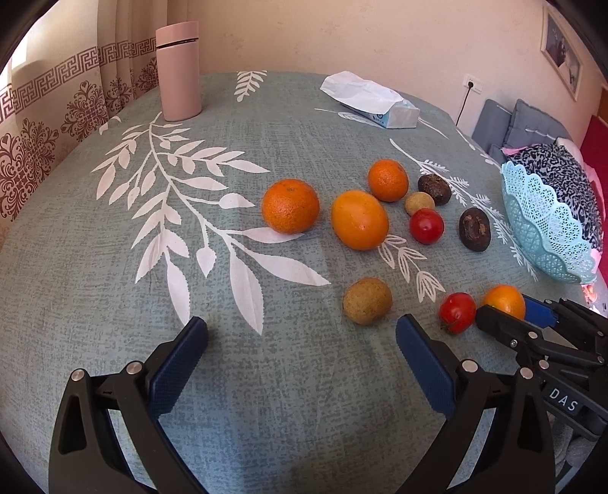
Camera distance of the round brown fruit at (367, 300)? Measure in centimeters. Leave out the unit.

11.7

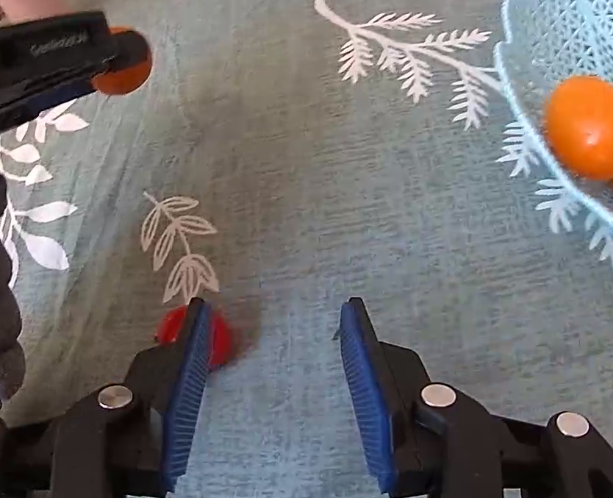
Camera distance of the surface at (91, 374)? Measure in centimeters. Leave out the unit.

17.5

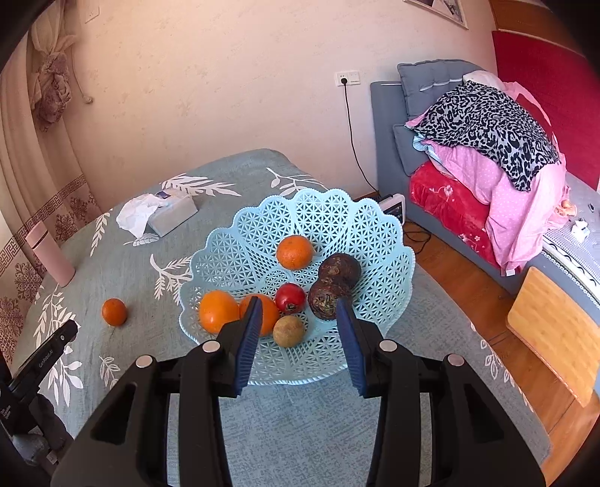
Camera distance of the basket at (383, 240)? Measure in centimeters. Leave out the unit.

21.2

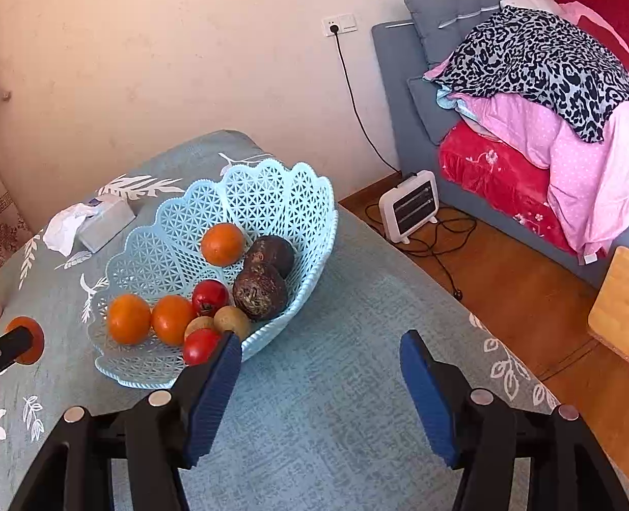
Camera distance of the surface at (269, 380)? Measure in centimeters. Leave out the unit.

17.7

